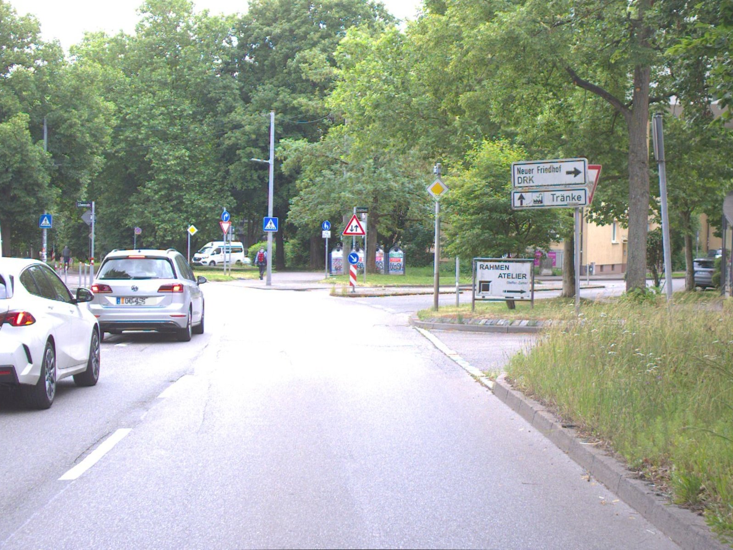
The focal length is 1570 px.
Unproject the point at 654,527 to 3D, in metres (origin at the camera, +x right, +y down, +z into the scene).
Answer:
(1.62, 1.41, 8.84)

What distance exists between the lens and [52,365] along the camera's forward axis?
48.5 feet

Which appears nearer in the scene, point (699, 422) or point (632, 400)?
point (699, 422)

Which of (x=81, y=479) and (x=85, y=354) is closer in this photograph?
(x=81, y=479)

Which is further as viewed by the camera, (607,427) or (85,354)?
(85,354)

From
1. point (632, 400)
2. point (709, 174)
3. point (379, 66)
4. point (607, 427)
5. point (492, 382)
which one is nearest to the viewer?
point (607, 427)

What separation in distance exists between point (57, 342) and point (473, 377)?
21.8 ft

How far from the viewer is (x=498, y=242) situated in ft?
116

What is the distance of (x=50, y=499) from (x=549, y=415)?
5.45m

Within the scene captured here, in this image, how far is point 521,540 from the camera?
8577 mm

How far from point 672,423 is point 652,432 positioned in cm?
54

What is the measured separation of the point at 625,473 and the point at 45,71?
62.2 m

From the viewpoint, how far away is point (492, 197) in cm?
3588

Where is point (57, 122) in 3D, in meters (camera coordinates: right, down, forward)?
(-14.10, -6.90, 71.41)

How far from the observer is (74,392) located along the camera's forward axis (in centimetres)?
1749

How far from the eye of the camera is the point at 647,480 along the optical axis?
9855mm

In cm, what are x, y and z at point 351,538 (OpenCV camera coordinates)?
(-8, 144, 868)

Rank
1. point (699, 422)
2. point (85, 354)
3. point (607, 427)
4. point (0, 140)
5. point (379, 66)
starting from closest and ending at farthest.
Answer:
1. point (699, 422)
2. point (607, 427)
3. point (85, 354)
4. point (379, 66)
5. point (0, 140)

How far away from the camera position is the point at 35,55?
70764mm

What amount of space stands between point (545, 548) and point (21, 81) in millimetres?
68072

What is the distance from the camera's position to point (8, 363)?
1417 cm

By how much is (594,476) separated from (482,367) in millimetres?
10072

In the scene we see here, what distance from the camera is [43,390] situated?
14397mm
